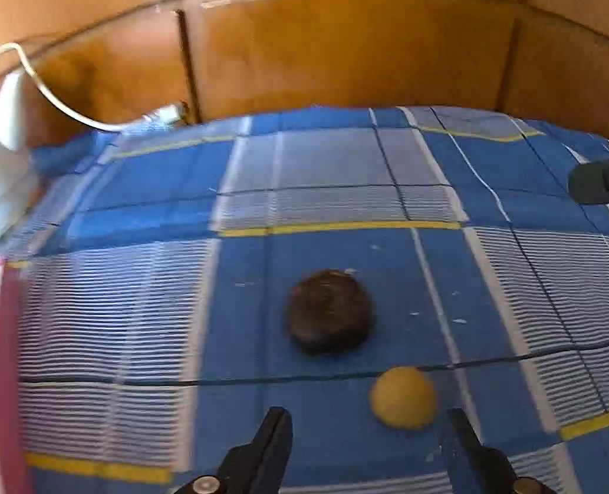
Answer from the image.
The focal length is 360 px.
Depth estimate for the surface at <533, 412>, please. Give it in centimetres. 13.1 centimetres, roughly.
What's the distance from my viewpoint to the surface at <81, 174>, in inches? It's 14.0 inches away.
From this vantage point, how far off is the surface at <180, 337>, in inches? Looks like 7.1 inches.
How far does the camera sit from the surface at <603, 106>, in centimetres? Close to 38.4 centimetres.
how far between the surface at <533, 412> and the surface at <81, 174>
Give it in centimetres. About 45.8 centimetres, straight-line.
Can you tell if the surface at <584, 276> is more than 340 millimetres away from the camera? no
